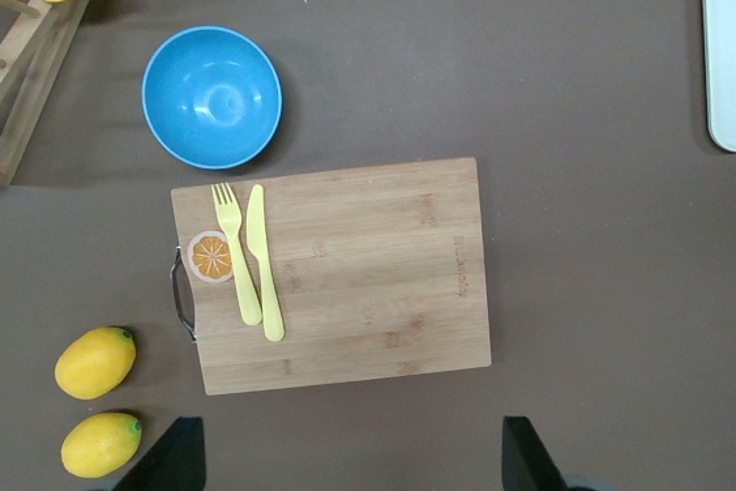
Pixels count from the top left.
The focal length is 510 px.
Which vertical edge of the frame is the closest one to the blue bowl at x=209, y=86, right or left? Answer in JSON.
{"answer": "left"}
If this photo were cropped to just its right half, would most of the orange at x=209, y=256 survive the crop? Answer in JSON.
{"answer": "no"}
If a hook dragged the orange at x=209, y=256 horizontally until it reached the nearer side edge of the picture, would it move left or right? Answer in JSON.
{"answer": "left"}
